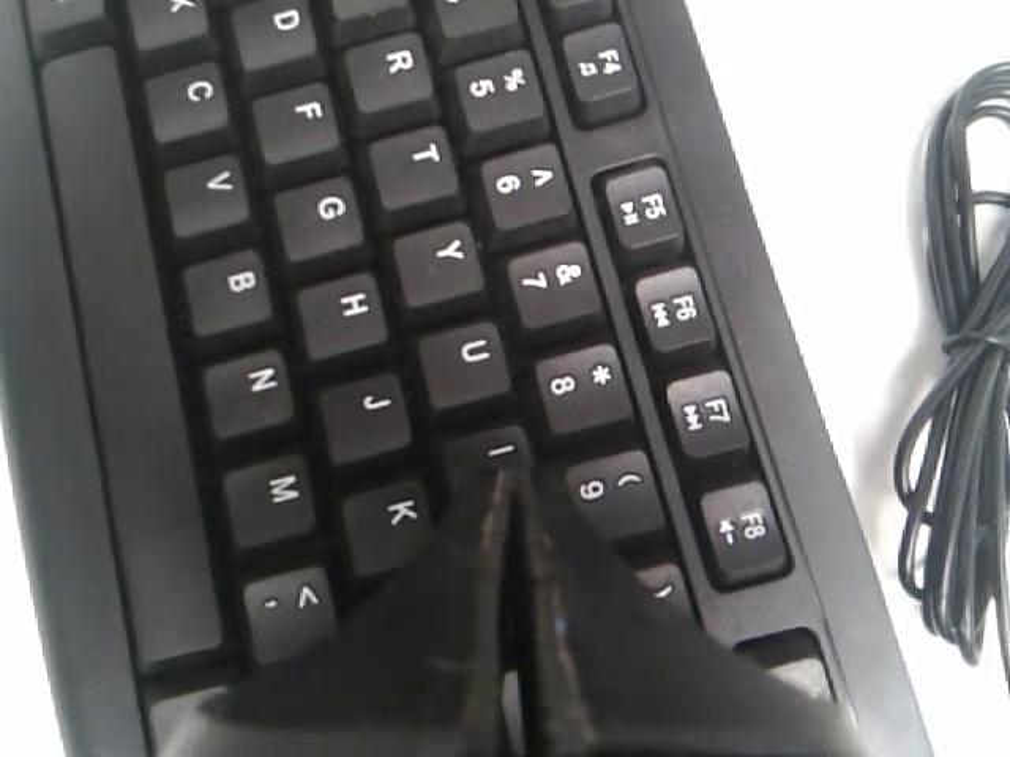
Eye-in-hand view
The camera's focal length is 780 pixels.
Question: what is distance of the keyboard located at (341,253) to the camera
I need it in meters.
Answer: 0.14 m.

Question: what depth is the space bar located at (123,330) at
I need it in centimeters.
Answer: 14 cm.

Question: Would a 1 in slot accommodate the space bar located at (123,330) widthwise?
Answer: Yep.

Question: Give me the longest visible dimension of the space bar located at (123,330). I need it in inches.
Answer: 4 in.

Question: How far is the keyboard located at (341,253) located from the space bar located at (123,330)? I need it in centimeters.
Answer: 4 cm.

